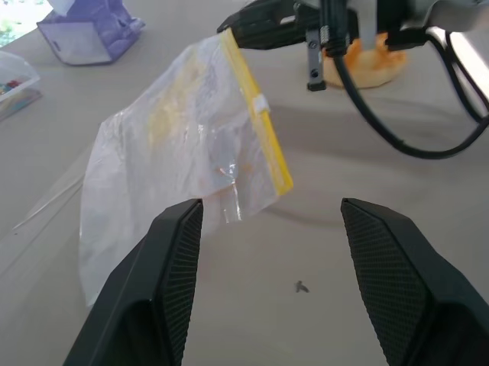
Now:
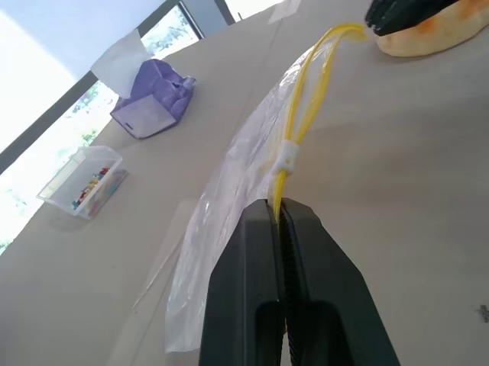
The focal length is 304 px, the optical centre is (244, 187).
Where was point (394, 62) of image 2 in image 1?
hidden
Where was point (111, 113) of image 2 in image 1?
[38, 24]
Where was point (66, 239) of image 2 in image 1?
out of view
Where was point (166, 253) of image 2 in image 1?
[62, 186]
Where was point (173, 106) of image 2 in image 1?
[112, 44]
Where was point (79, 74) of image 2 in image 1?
out of view
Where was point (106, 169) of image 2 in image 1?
[16, 83]
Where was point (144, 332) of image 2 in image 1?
[18, 254]
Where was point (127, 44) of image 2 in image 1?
out of view
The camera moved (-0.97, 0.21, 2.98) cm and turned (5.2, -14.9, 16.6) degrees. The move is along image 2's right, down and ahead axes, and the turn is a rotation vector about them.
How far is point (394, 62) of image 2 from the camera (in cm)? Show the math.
Same point in image 1: hidden, so can't triangulate
Estimated depth ≈ 27.5 cm
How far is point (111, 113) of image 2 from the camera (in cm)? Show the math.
Same point in image 1: (38, 24)
Lens distortion: too large to triangulate
Estimated depth ≈ 45.5 cm
